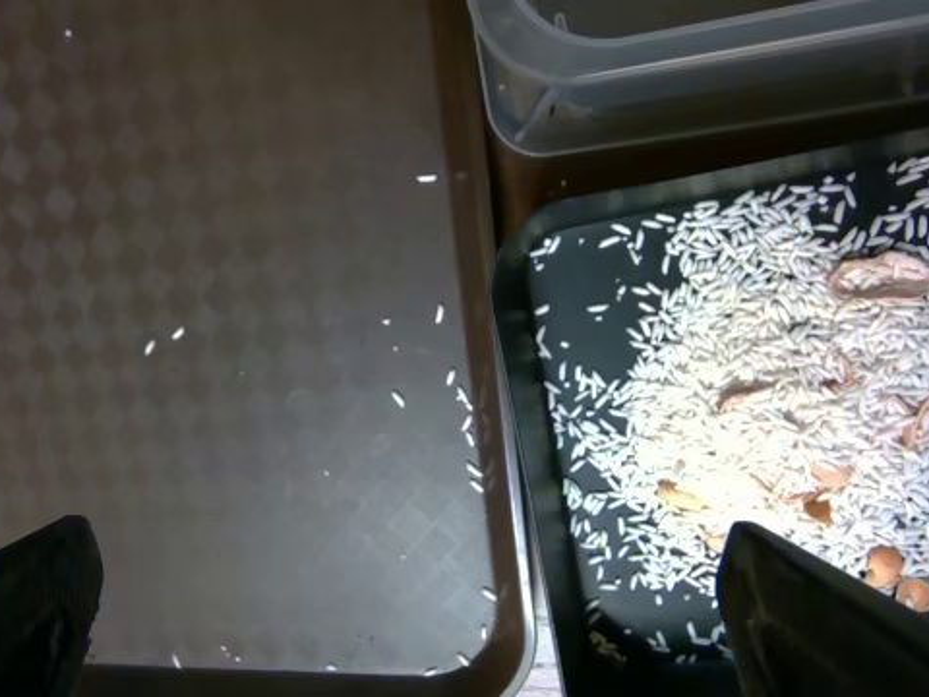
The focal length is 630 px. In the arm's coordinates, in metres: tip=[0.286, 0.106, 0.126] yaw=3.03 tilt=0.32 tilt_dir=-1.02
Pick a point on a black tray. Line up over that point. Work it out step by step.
Black tray: pixel (575, 219)
Spot straight below the gripper: (478, 378)
Gap right in the image ≈ 0.031 m
Gap up in the image ≈ 0.056 m
Image right, in the arm's axes = (cos(yaw), sin(yaw)) = (cos(3.03), sin(3.03)) = (-0.994, 0.111)
Image up, in the arm's axes = (-sin(yaw), cos(yaw)) = (-0.111, -0.994)
Move = gap right · image right + gap up · image up = 0.031 · (-0.994, 0.111) + 0.056 · (-0.111, -0.994) = (-0.037, -0.052) m
Target = tip + move = (0.286, 0.106) + (-0.037, -0.052) = (0.249, 0.054) m
Length of the move = √((-0.037)² + (-0.052)²) = 0.064 m
Lined up to begin with (within 0.02 m)? 0.064 ≥ 0.02, so no
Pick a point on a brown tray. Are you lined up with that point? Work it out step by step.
Brown tray: pixel (93, 175)
Spot straight below the gripper: (478, 378)
Gap right in the image ≈ -0.149 m
Gap up in the image ≈ 0.074 m
Image right, in the arm's axes = (cos(yaw), sin(yaw)) = (cos(3.03), sin(3.03)) = (-0.994, 0.111)
Image up, in the arm's axes = (-sin(yaw), cos(yaw)) = (-0.111, -0.994)
Move = gap right · image right + gap up · image up = -0.149 · (-0.994, 0.111) + 0.074 · (-0.111, -0.994) = (0.140, -0.090) m
Target = tip + move = (0.286, 0.106) + (0.140, -0.090) = (0.426, 0.016) m
Length of the move = √(0.140² + (-0.090)²) = 0.166 m
Lined up (within 0.02 m)? 0.166 ≥ 0.02, so no
